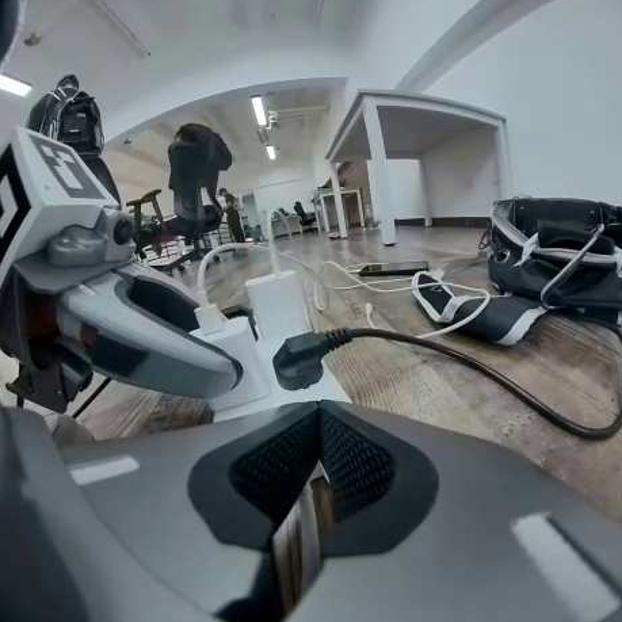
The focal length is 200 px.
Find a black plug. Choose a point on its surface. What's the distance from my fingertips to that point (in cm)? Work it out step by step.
Where the fingertips would meet: pixel (309, 398), depth ≈ 10.7 cm
Black plug: pixel (298, 365), depth ≈ 13.5 cm
Ahead = object depth - fingertip depth = 13.5 - 10.7 = 2.8 cm
Right of the fingertips ≈ -0.9 cm
Down from the fingertips ≈ -1.0 cm
Straight-line distance = sqrt(ahead^2 + right^2 + down^2) = sqrt(2.8^2 + (-0.9)^2 + (-1.0)^2) = 3.1 cm
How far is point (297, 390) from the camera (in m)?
0.142
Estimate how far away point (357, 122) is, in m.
0.905
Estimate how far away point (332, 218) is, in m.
4.191
